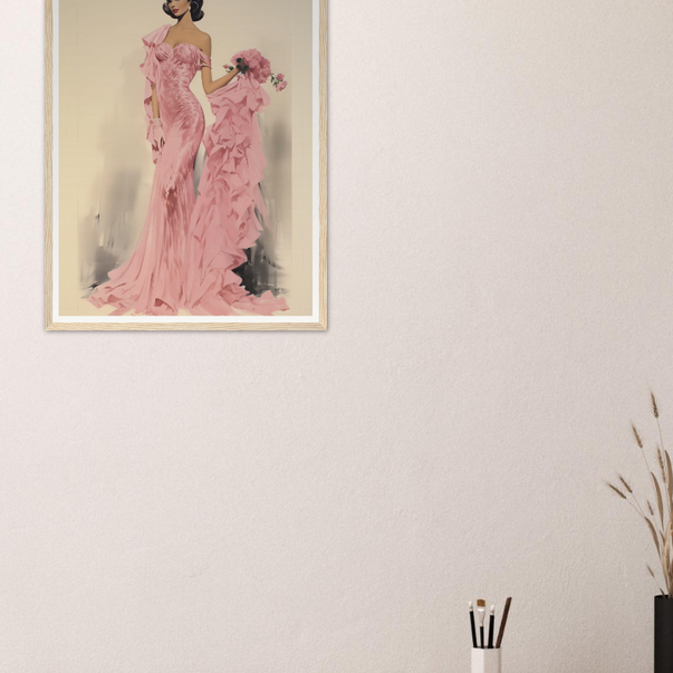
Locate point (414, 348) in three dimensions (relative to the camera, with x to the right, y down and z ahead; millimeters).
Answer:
(155, 26, 2965)

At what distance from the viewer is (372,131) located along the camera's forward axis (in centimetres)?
299

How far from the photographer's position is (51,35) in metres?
2.98

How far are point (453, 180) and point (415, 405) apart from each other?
455 millimetres

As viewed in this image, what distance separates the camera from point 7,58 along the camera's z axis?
9.80ft

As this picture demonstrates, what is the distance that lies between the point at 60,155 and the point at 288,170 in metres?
0.45

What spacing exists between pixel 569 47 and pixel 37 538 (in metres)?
1.44

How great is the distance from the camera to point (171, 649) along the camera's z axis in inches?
115

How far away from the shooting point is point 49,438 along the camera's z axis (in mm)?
2950

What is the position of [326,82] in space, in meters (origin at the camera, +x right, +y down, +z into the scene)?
(-0.02, -0.50, 2.99)

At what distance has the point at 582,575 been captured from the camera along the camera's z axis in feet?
9.67

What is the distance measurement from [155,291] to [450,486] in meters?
0.70

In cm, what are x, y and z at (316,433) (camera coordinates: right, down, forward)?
(-4, 19, 295)

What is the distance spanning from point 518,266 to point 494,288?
6 cm

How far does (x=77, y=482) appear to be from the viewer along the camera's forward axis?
294 centimetres

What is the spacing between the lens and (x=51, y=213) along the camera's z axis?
297 cm

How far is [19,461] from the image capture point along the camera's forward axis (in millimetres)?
2946

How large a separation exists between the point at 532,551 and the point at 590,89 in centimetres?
93
